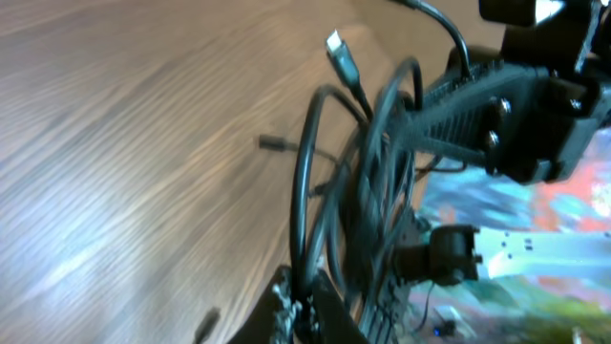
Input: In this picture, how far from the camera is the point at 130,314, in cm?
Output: 31.7
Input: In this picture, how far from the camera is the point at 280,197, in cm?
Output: 48.6
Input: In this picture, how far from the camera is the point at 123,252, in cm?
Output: 33.2
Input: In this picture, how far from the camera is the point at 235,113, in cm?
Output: 48.6
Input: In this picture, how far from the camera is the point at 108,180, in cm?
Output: 34.5
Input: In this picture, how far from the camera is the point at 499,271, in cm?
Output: 43.4
